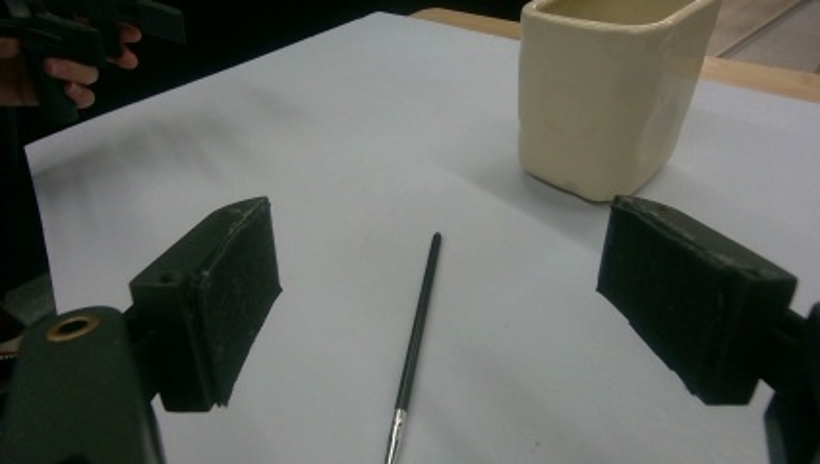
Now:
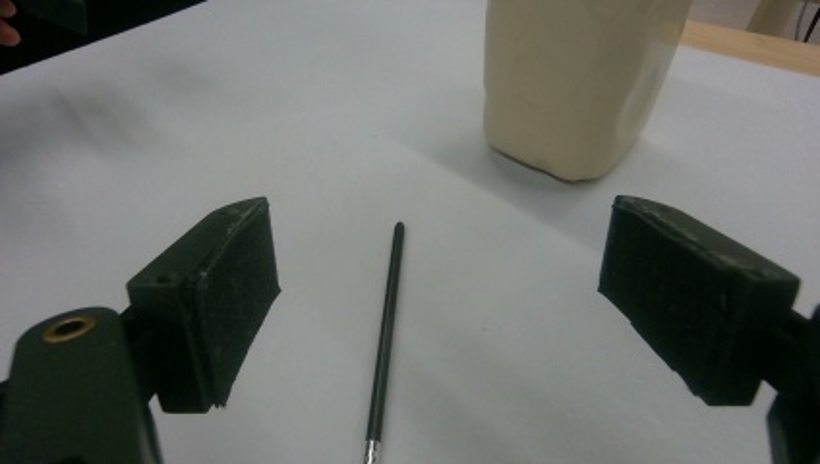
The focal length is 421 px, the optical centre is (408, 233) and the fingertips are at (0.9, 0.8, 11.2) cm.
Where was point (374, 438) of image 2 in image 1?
[402, 407]
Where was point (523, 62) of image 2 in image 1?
[550, 95]
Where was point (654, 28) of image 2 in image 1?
[667, 63]
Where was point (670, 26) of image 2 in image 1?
[685, 61]
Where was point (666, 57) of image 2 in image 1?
[685, 90]
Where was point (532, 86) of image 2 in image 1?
[559, 115]
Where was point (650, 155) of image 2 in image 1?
[678, 182]
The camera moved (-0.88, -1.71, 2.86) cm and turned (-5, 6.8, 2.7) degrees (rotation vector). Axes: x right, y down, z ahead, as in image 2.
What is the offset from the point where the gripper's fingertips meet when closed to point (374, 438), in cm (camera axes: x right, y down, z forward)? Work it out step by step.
Same point in image 1: (402, 407)
Lens distortion: small
With the camera's turn undone = (402, 407) rotated by (5, -6.8, -2.7) degrees = (360, 368)
Parallax in y = 368 - 438 = -70 px
Pixels from centre = 368 - 233 = 135 px
Depth = (focal length * move down - pixels from centre * move ahead) / parallax = (421 * (-1.71) - 135 * 2.86) / (-70) = (-719.91 - 386.1) / (-70) = -1106.01 / (-70) = 15.8 cm
Right of the camera = (x - centre x) * depth / focal length = (374 - 408) * 15.8 / 421 = -1.3 cm
Down from the camera = (y - centre y) * depth / focal length = (438 - 233) * 15.8 / 421 = 7.7 cm
Offset = (right, down, depth) - fingertips = (-1.3, 7.7, 15.8) - (0.9, 0.8, 11.2) = (-2.2, 6.9, 4.6) cm
If I closed now, would that point be between the fingertips? no
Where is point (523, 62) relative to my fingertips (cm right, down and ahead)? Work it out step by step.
Same point in image 1: (550, 95)
Lens distortion: small
With the camera's turn undone = (550, 95) rotated by (5, -6.8, -2.7) degrees = (493, 53)
Parallax in x = 493 - 523 = -30 px
Pixels from centre = 493 - 408 = 85 px
Depth = (focal length * move right - pixels from centre * move ahead) / parallax = (421 * (-0.88) - 85 * 2.86) / (-30) = (-370.48 - 243.1) / (-30) = -613.58 / (-30) = 20.5 cm
Right of the camera = (x - centre x) * depth / focal length = (523 - 408) * 20.5 / 421 = 5.6 cm
Down from the camera = (y - centre y) * depth / focal length = (62 - 233) * 20.5 / 421 = -8.3 cm
Offset = (right, down, depth) - fingertips = (5.6, -8.3, 20.5) - (0.9, 0.8, 11.2) = (4.7, -9.1, 9.3) cm
If I closed now, would that point be between the fingertips? no
